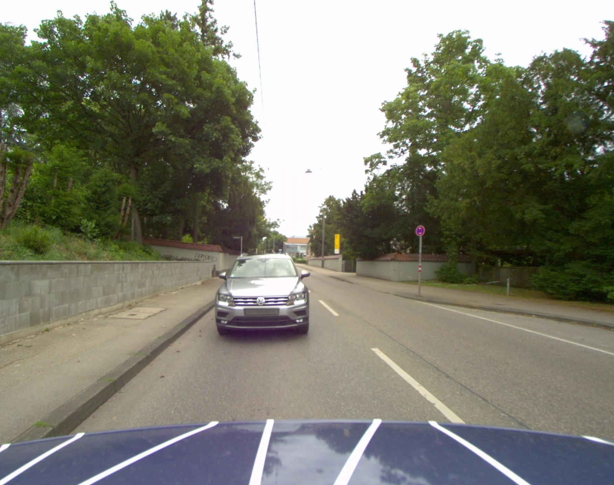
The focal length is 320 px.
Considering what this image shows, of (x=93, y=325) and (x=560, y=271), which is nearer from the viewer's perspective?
(x=93, y=325)

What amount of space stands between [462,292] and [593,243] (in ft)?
17.6

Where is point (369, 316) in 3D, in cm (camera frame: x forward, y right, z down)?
(890, 165, 206)

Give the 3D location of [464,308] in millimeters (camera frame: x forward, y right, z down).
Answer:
(11490, 5293, 2311)

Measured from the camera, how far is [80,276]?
5951 millimetres

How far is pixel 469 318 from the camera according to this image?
976 cm

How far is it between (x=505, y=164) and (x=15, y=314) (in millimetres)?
17129

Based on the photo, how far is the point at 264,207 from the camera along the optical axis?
36054 mm

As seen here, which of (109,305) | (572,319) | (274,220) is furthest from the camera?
(274,220)

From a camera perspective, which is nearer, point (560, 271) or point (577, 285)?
point (577, 285)

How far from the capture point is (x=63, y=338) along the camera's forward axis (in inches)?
201

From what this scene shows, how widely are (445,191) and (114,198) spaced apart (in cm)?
1338

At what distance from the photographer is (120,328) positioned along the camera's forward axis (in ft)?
20.0

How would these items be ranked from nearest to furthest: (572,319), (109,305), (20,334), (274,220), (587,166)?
(20,334), (109,305), (572,319), (587,166), (274,220)

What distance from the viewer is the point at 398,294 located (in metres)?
15.9

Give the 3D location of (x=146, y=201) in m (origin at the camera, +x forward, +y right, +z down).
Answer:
(16.55, -8.89, -2.24)

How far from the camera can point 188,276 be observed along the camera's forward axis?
46.7ft

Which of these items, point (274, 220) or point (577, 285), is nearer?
point (577, 285)

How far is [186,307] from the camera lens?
358 inches

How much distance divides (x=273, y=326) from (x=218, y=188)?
13211 mm

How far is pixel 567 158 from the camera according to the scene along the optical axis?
1260 cm

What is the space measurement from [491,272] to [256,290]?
21.4 meters

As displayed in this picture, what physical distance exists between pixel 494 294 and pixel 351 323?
11047mm
